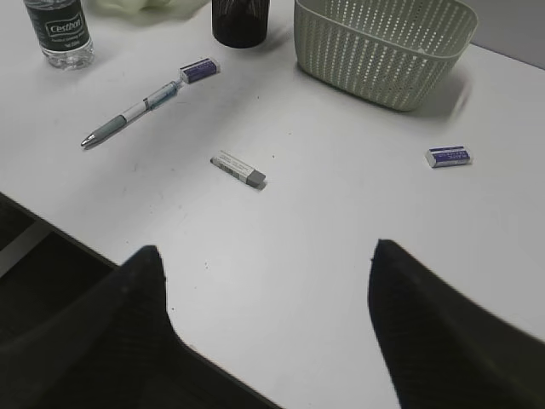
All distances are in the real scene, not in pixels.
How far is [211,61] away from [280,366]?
373mm

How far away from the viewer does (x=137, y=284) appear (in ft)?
0.316

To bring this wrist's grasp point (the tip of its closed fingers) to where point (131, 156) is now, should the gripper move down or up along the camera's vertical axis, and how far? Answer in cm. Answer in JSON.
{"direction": "up", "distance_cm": 6.0}

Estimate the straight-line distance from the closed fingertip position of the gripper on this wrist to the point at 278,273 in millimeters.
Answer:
253

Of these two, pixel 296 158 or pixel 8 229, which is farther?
pixel 8 229

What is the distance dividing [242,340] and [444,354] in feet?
0.904

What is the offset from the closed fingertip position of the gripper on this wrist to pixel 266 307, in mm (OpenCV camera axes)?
(-5, 73, 229)

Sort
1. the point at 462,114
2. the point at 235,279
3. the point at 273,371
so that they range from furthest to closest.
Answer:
the point at 462,114, the point at 235,279, the point at 273,371

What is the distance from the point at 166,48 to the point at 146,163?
20.2 centimetres

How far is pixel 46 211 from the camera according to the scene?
391mm

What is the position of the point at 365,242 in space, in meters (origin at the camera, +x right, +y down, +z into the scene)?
(0.087, 0.051, 0.397)

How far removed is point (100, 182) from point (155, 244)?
0.309ft

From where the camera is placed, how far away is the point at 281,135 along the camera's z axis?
0.477m

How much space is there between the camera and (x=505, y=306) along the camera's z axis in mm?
369

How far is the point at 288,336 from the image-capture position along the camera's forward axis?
33.7 centimetres

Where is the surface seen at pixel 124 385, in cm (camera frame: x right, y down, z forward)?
(-3.2, 4.2, 9.1)

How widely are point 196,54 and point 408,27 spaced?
0.288m

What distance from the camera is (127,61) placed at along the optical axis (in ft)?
1.753

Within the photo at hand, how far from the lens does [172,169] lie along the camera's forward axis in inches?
17.04

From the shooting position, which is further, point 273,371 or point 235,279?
point 235,279

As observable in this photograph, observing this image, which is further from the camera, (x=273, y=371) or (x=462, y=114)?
(x=462, y=114)

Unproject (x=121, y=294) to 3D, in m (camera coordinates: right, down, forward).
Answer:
(-0.033, 0.022, 0.089)

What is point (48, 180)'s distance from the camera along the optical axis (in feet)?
1.354

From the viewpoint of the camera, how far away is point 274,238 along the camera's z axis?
39.2cm

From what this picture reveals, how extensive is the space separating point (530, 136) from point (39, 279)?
3.460 ft

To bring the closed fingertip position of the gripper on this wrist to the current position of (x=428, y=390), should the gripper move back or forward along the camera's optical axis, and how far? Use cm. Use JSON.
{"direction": "back", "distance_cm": 3.6}

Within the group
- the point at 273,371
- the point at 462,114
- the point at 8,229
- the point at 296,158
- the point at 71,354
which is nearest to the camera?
the point at 71,354
